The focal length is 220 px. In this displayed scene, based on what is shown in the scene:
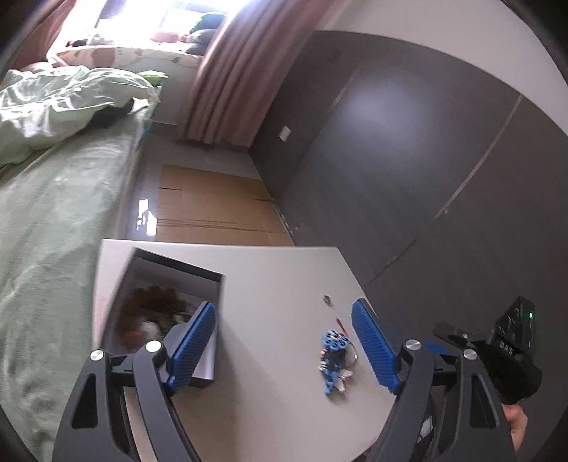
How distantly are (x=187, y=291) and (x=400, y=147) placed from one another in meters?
0.822

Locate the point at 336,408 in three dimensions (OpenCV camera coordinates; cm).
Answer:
(7.1, 22.2, 22.6)

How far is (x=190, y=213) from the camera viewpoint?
98.1 cm

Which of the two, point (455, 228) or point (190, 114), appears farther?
point (190, 114)

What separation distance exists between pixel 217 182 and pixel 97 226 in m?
1.060

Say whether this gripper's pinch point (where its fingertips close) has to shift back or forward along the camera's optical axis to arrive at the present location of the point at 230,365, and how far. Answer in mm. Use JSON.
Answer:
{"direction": "forward", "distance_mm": 89}

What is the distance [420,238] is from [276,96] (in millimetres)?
1427

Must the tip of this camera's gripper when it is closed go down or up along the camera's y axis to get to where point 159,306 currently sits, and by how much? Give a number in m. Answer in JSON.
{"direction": "down", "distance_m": 0.033}

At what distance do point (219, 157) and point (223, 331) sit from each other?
1.485 metres

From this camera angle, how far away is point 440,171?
1.834 ft

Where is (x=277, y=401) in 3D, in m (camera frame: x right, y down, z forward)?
(-0.007, 0.186, 0.209)

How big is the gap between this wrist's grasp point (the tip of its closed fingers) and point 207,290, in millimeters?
134

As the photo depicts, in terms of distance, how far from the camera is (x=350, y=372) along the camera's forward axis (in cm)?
27.3

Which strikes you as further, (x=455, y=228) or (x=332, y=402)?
(x=455, y=228)

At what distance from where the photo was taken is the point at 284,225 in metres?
1.257

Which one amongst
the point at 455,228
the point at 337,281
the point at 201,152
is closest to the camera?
the point at 337,281

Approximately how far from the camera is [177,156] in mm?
1243

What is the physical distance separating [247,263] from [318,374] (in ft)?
0.645

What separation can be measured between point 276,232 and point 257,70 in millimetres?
1133

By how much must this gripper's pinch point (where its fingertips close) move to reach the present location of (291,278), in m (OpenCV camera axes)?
(0.013, 0.022, 0.230)

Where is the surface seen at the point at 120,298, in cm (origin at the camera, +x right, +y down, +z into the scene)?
(-15.9, 5.3, 16.5)

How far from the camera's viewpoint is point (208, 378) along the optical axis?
5.87 inches

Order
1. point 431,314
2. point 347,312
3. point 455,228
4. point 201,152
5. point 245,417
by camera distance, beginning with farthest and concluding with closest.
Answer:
point 201,152 → point 431,314 → point 455,228 → point 347,312 → point 245,417

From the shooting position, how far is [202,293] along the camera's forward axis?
9.17 inches

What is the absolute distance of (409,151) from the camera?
64.9 centimetres

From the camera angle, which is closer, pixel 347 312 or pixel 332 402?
pixel 332 402

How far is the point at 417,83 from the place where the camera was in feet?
1.860
